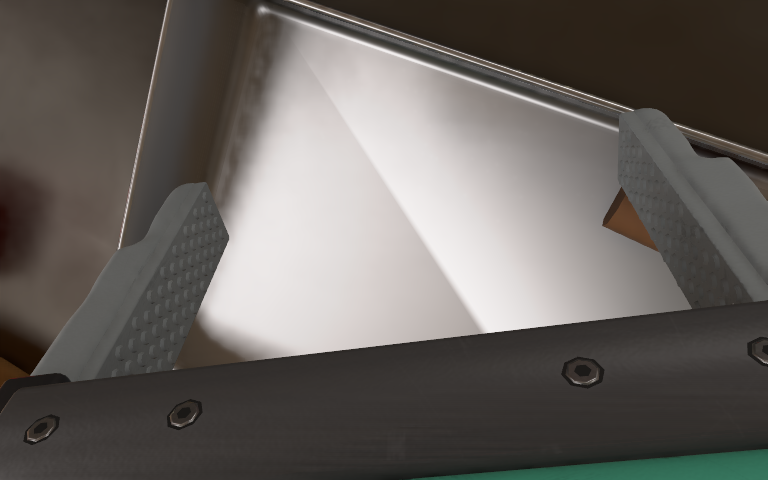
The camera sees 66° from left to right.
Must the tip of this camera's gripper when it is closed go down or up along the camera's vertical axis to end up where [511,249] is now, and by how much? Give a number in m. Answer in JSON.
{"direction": "down", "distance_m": 0.020}

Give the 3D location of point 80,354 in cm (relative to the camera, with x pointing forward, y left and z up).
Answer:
(11.2, 5.7, -2.2)

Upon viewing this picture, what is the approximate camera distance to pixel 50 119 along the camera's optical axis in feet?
0.976

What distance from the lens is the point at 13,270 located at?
32.5 centimetres

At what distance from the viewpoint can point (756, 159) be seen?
0.165m

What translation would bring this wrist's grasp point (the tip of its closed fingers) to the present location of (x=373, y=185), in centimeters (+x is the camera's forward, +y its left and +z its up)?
(8.8, 1.1, 0.7)

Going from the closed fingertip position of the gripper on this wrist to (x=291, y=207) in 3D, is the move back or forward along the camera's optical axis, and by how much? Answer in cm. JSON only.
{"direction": "forward", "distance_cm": 10.1}

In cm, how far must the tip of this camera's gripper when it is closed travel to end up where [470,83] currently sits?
8.6

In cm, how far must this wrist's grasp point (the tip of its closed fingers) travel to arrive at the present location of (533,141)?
8.6

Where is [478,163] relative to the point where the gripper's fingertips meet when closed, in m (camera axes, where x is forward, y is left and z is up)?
(0.073, -0.031, 0.014)

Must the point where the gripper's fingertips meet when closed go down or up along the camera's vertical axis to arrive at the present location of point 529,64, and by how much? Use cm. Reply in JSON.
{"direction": "up", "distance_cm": 5.1}

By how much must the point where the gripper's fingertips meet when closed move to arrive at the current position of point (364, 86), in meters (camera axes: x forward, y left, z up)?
(0.080, 0.015, 0.047)

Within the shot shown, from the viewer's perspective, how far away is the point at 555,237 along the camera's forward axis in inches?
9.22

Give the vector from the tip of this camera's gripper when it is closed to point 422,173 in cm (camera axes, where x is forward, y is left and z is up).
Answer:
(8.1, -0.9, 1.1)

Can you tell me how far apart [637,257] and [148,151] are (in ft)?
0.625

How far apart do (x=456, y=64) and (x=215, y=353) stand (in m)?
0.178

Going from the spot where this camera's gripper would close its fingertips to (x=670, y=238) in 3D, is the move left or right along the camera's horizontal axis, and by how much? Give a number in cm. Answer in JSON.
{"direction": "right", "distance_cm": 5.3}

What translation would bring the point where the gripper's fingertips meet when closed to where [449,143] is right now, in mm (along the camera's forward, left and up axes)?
(75, -20, 22)

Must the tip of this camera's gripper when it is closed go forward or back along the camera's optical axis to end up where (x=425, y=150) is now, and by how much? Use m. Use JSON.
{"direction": "forward", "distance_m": 0.078}

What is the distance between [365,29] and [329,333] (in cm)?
13.7
